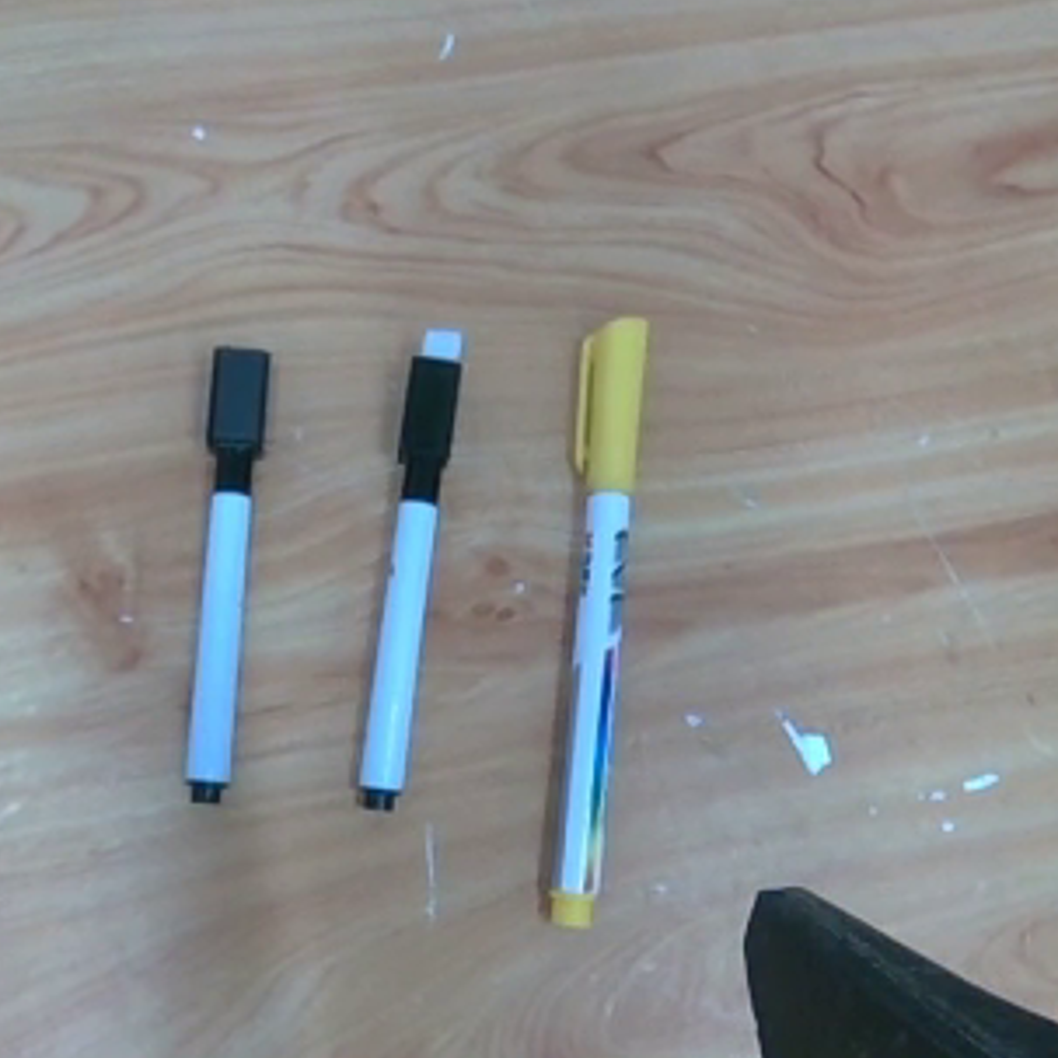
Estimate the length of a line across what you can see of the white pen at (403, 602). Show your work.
True span ≈ 11.2 cm
Opposite edges: (375, 809), (441, 328)
Apparent span = √((441 - 375)² + (809 - 328)²) = 486 px
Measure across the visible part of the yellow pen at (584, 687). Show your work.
True span ≈ 14.0 cm
Opposite edges: (563, 923), (618, 318)
Apparent span = √((618 - 563)² + (923 - 318)²) = 607 px
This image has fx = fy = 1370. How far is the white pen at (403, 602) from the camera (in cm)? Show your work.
Distance = focal length × true span / apparent span = 1370 × 11.2 / 486 = 31.6 cm
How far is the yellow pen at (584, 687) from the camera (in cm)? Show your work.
Distance = focal length × true span / apparent span = 1370 × 14.0 / 607 = 31.6 cm
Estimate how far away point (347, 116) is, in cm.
33.0
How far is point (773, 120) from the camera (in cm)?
33.3
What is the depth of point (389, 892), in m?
0.316
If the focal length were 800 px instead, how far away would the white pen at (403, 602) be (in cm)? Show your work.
Distance = focal length × true span / apparent span = 800 × 11.2 / 486 = 18.4 cm
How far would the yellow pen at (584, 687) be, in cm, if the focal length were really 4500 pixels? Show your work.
Distance = focal length × true span / apparent span = 4500 × 14.0 / 607 = 103.8 cm
